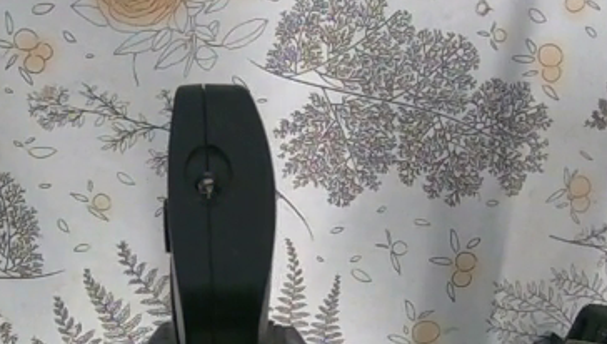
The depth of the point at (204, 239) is 8.7cm.
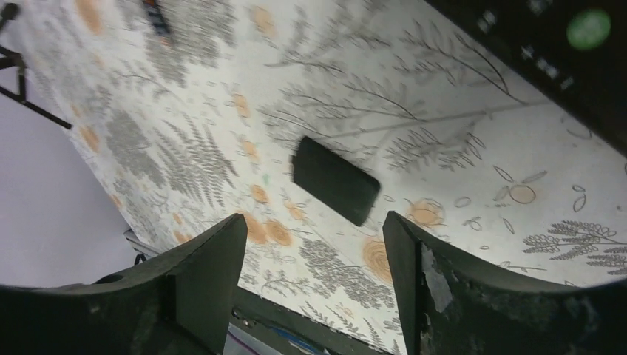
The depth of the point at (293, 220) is 25.1cm.
